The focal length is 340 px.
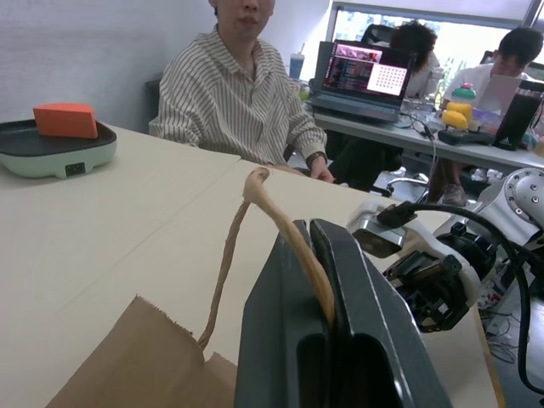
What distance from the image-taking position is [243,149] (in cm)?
99.6

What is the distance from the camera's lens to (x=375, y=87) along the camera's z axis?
1346 millimetres

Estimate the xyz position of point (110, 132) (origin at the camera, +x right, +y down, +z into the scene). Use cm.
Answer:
(-33.8, -16.0, 71.9)

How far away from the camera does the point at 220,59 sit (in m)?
0.936

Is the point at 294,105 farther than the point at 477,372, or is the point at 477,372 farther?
the point at 294,105

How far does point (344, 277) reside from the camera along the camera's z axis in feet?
0.217

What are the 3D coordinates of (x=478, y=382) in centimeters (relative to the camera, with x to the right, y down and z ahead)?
(20.1, 16.7, 31.7)

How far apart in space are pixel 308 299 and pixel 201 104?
956mm

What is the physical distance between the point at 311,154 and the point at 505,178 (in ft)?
2.585

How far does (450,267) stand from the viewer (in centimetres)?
25.6

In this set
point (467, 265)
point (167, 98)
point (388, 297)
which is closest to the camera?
point (388, 297)

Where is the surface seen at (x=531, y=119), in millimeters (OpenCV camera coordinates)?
(853, -284, 1073)

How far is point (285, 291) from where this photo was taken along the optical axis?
0.202 feet

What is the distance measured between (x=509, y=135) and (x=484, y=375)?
3.543 ft

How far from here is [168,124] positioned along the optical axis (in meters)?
0.922

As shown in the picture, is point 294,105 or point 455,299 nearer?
point 455,299

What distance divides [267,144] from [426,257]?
0.842 m

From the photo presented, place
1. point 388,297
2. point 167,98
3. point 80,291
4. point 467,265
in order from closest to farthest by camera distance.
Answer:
point 388,297, point 467,265, point 80,291, point 167,98

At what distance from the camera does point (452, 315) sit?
0.907ft

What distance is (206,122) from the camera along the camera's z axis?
3.167 ft

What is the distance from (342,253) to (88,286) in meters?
0.385

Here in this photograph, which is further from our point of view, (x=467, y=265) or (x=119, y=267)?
(x=119, y=267)

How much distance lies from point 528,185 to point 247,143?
80.2 cm
